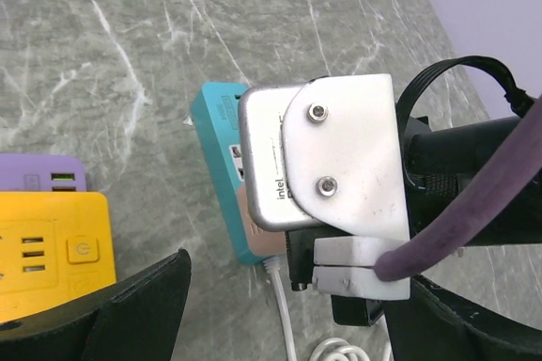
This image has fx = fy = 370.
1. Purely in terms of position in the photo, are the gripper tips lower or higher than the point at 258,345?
Higher.
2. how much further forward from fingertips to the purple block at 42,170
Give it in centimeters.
8.1 cm.
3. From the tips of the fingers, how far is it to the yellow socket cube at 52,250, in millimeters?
105 mm.
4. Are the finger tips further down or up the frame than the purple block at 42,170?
Down.
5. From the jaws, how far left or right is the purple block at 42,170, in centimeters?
Left: 15.2 cm.
